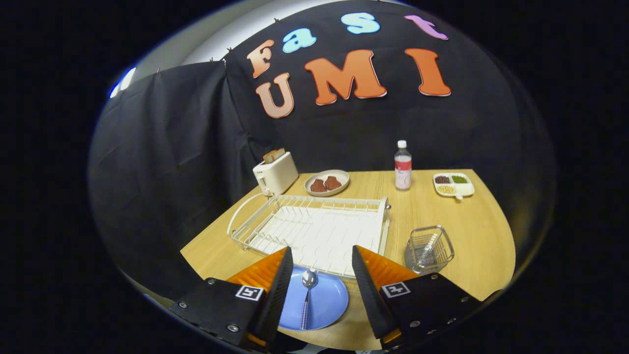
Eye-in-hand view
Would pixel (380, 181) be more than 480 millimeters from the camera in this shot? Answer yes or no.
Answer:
Yes
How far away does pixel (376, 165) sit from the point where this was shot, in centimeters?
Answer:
74.2 centimeters from the camera.
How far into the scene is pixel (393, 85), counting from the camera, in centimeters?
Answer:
The camera is 49.3 centimeters from pixel (393, 85).
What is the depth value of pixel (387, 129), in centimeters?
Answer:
Maybe 62.2 centimeters.
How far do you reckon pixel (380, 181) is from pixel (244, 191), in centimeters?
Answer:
I'd say 85.6 centimeters.
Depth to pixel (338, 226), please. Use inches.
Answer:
It's roughly 16.6 inches from the lens.
